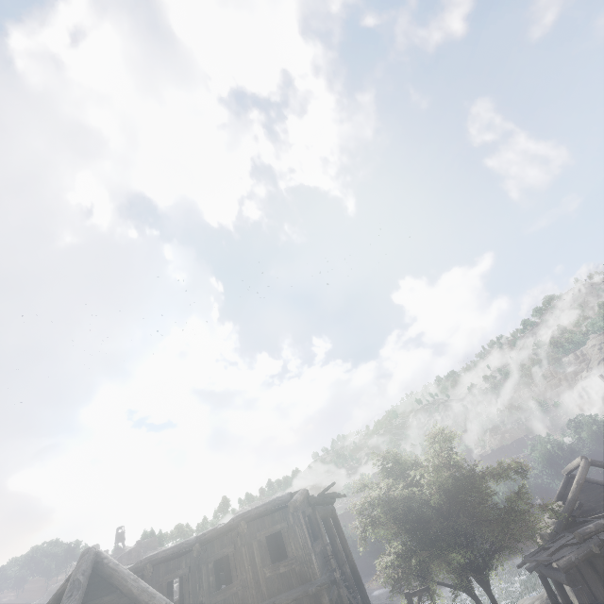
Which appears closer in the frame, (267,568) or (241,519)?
(267,568)

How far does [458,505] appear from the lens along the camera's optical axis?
22.1 meters

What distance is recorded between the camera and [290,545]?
460 inches

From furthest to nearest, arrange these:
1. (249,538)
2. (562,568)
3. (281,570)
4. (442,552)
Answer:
(442,552) > (562,568) > (249,538) > (281,570)

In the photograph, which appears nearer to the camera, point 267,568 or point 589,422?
point 267,568

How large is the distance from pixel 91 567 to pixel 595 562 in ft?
74.7

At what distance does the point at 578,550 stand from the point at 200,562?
1777cm

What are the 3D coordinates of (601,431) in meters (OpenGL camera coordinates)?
(52.21, -22.61, -52.62)

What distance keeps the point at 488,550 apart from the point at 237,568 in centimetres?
1676

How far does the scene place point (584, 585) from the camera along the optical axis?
17.4 metres

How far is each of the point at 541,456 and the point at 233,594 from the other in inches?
2363

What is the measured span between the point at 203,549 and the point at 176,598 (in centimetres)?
6632

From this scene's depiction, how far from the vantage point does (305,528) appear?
472 inches

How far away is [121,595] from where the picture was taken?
8344 mm

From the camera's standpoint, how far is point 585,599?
13680 millimetres

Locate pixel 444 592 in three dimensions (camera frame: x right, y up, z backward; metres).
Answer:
(19.50, -39.58, -41.19)

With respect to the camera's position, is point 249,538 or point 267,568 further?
point 249,538

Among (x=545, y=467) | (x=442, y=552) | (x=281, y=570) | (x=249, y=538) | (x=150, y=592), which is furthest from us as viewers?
(x=545, y=467)

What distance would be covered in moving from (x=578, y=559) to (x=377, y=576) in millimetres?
13657

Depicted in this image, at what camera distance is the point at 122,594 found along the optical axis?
8.34 meters

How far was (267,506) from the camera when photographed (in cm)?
1263

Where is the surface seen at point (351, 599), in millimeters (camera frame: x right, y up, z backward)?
(2132, -12809, -12992)

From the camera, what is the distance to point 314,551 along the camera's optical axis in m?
11.9
